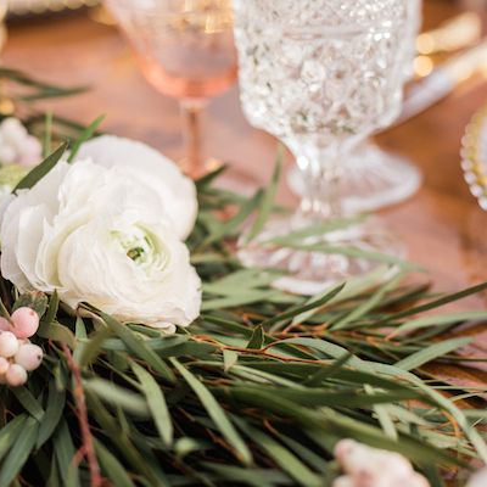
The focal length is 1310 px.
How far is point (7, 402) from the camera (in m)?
0.471
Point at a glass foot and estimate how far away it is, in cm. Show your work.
Location: (317, 262)
Edges: (239, 258), (404, 250)
Size in the image = √((404 − 239)² + (258 − 250)²) = 165 px
Actual size ≈ 7.5 cm
Distance = focal length × actual size ÷ size in the image = 1310 × 7.5 ÷ 165 = 59.5 cm
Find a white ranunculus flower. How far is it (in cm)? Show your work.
Location: (99, 245)
Edges: (14, 201), (199, 298)
Size in the image = √((199 − 14)² + (298 − 201)²) = 209 px
Actual size ≈ 7.8 cm
Distance = focal length × actual size ÷ size in the image = 1310 × 7.8 ÷ 209 = 48.9 cm
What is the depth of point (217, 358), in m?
0.474
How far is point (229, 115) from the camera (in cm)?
75.6
